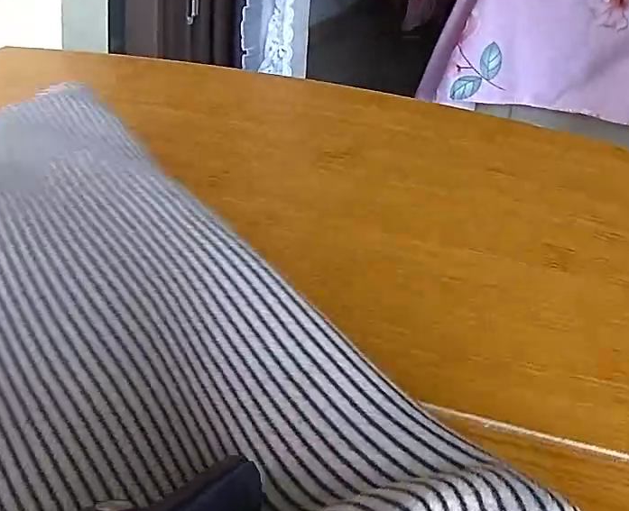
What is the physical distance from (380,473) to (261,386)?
0.034m

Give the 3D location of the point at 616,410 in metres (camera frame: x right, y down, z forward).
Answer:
(0.095, 0.050, 0.194)

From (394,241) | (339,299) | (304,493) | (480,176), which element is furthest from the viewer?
(480,176)

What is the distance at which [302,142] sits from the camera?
36.7 cm

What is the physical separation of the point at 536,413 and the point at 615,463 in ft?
0.098

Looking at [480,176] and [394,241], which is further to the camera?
[480,176]

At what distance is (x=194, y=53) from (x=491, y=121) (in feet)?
1.665

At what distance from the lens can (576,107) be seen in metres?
1.162

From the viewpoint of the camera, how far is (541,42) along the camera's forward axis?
1125 mm

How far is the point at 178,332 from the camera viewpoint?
0.534 feet

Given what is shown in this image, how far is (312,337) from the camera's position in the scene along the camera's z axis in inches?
6.54

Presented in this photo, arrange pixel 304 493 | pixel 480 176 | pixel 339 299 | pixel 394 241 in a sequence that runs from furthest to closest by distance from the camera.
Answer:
1. pixel 480 176
2. pixel 394 241
3. pixel 339 299
4. pixel 304 493

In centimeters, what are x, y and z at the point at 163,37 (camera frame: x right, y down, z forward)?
(-18.0, -24.6, 72.7)

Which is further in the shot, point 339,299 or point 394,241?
point 394,241

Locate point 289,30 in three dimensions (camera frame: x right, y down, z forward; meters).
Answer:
(-0.047, -0.325, 0.939)

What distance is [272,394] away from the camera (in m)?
0.151

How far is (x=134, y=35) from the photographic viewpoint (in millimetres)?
726

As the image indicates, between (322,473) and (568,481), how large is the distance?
0.256ft

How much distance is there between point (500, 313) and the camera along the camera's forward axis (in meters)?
0.239

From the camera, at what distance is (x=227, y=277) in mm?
182

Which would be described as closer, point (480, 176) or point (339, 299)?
point (339, 299)

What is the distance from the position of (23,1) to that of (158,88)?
1.105 ft

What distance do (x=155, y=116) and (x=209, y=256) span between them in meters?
0.228
